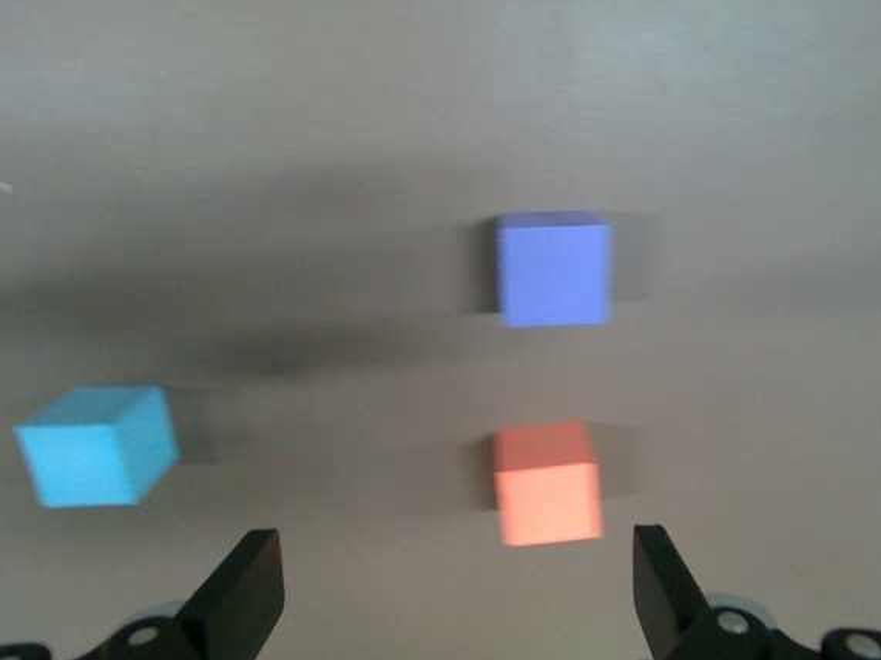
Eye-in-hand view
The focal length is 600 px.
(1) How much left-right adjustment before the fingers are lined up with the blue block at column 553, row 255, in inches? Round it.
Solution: right 2
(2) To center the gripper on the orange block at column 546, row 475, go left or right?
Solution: right
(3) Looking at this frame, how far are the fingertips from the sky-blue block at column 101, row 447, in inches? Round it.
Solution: 13
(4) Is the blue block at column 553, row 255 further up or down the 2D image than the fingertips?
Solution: up
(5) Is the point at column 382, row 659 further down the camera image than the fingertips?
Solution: yes
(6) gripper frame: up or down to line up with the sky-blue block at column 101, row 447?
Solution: down
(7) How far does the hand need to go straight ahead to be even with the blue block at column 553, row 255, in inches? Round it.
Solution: 7
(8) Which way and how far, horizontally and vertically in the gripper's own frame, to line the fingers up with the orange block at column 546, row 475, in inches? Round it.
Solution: right 2 and down 3
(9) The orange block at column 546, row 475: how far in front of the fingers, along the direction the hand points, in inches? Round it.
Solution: 9
